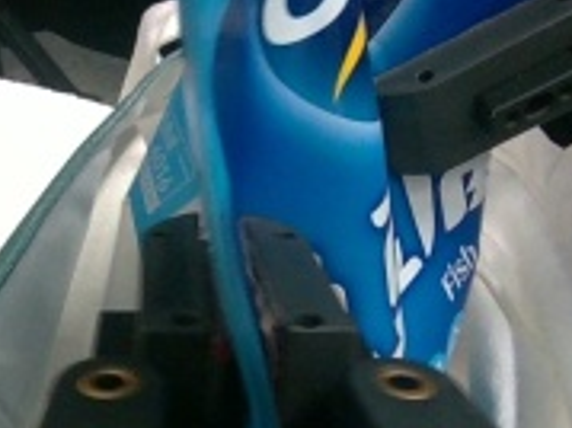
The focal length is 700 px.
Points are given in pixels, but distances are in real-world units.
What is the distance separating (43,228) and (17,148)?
24.5 cm

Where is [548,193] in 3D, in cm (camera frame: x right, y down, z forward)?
(8.1, -0.6, 23.9)

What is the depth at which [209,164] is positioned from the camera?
0.251ft

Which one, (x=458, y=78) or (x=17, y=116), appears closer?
(x=458, y=78)

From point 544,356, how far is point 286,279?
0.153 m

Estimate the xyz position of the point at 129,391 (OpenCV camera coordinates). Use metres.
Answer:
(-0.016, 0.018, 0.069)

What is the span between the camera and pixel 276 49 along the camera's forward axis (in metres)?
0.092

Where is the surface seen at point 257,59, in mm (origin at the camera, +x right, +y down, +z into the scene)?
(-4, -20, 91)

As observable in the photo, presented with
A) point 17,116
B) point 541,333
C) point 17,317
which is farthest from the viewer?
point 17,116

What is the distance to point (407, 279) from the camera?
0.147m

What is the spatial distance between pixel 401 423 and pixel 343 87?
49 mm

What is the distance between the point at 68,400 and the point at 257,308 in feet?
0.083

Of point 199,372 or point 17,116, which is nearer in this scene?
point 199,372

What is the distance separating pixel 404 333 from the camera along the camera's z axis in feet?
0.495

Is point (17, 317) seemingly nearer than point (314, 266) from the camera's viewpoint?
No

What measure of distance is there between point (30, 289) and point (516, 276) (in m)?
0.158

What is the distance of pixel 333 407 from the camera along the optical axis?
0.076 meters

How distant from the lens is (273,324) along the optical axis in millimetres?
78

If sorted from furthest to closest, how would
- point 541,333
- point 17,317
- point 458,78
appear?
point 541,333 → point 17,317 → point 458,78

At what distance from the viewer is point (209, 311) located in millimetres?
82

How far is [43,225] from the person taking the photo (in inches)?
6.05

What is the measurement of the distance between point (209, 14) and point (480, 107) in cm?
6.1

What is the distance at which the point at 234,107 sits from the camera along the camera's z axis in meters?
0.093
